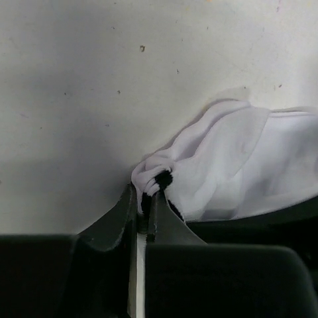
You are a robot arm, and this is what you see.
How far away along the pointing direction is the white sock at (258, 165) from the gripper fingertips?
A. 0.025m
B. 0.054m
B
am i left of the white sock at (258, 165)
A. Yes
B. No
A
